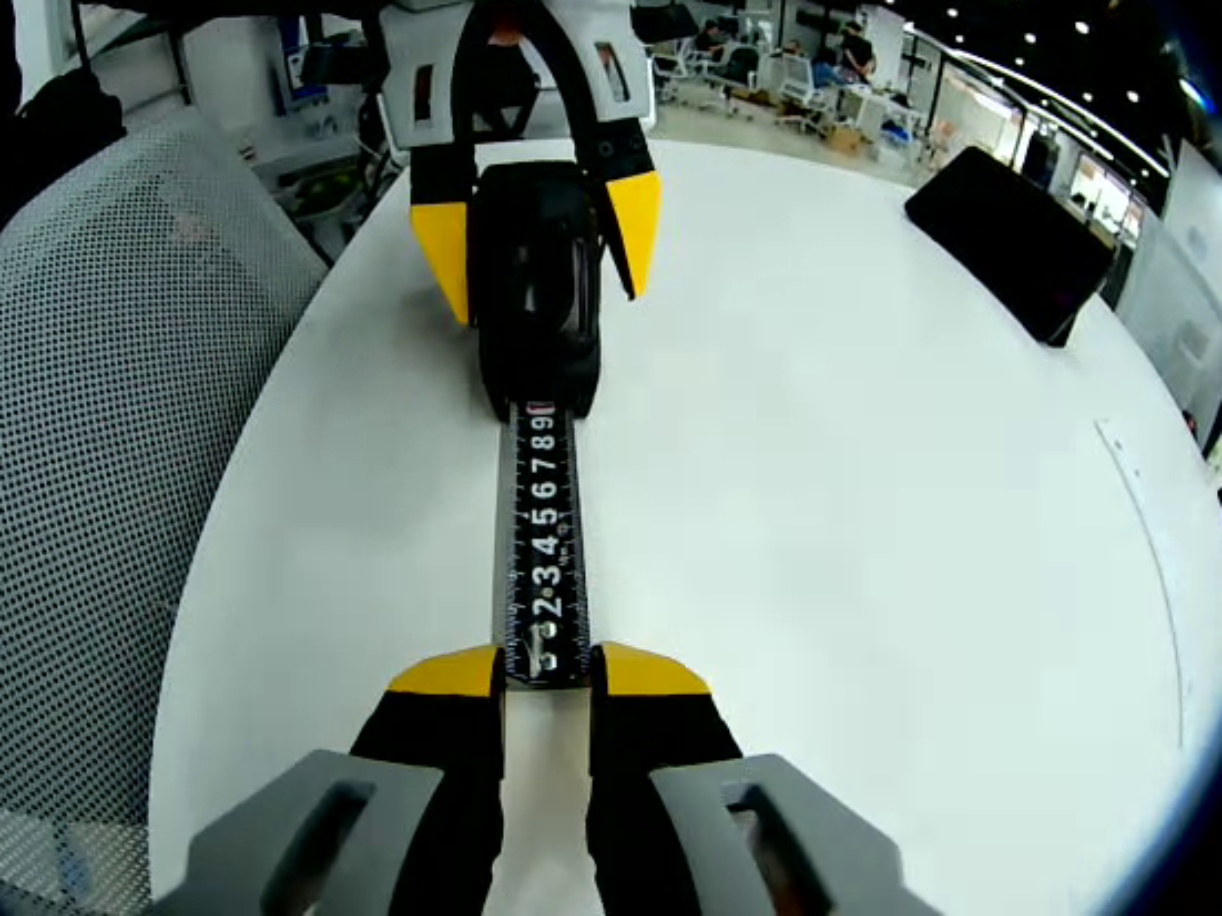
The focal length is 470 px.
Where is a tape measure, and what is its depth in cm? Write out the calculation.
Pixel: (546, 582)
Opposite edges: (506, 544), (582, 544)
Span in the image = 582 − 506 = 76 px
Actual span ≈ 2.3 cm
Distance from the camera = focal length × actual span ÷ span in the image = 470 × 2.3 ÷ 76 = 14.2 cm
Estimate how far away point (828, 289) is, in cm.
25.1
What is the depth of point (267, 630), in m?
0.129
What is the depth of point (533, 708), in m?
0.116
